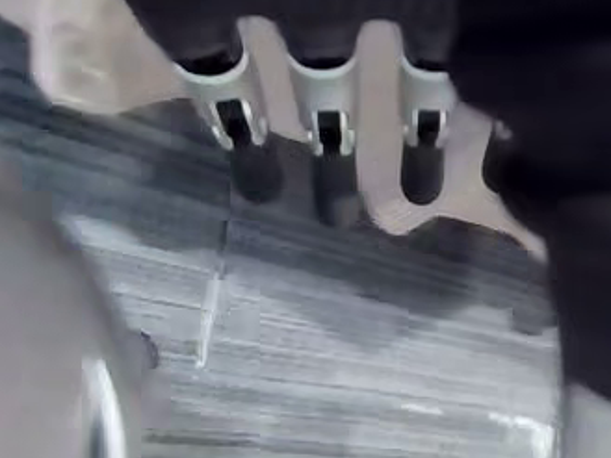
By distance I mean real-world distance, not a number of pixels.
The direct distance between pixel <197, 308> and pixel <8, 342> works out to 401 mm.
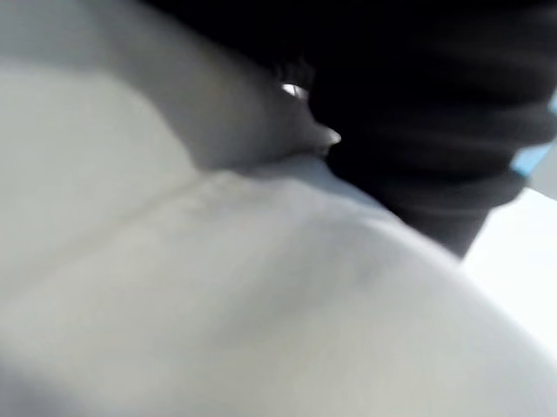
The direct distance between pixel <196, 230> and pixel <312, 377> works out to 42 mm.
